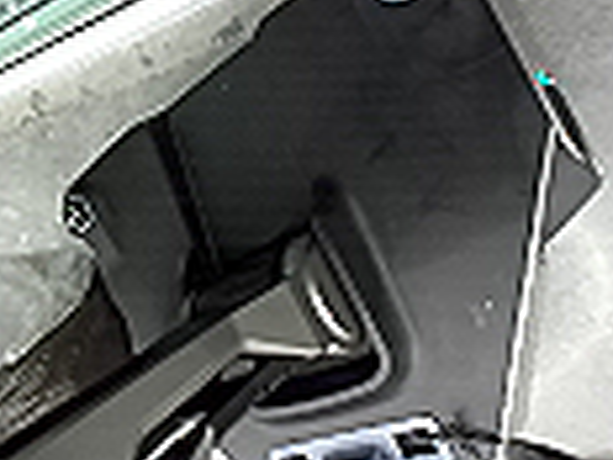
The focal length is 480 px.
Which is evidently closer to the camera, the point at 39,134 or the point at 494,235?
the point at 494,235

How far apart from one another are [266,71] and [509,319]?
364mm

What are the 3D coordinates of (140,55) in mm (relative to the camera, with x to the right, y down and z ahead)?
(-329, -346, 940)

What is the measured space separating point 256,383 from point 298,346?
0.06 metres

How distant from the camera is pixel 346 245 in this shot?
49.3 cm

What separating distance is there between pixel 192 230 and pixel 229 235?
0.202 feet

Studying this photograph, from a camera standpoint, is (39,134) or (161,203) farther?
(39,134)

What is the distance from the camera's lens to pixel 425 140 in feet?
1.55

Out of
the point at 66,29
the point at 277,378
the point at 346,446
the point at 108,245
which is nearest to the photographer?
the point at 277,378

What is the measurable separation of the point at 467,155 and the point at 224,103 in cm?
31.0

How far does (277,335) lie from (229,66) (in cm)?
35.0

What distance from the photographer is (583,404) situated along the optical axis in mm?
738

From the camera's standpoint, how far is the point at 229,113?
0.60m

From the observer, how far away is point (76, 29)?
3.142 feet

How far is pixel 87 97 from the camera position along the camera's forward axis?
101.4cm

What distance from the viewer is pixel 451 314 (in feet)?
1.56

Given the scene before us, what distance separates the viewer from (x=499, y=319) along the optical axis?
44.5cm

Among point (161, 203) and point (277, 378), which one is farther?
point (161, 203)

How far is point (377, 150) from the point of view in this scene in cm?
49.6

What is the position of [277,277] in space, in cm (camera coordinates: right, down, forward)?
(-2.5, 4.1, 41.3)

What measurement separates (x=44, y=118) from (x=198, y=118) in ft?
2.12

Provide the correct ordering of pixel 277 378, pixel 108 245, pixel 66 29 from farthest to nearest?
pixel 66 29 → pixel 108 245 → pixel 277 378

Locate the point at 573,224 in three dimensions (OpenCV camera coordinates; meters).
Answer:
(0.384, -0.008, 0.700)
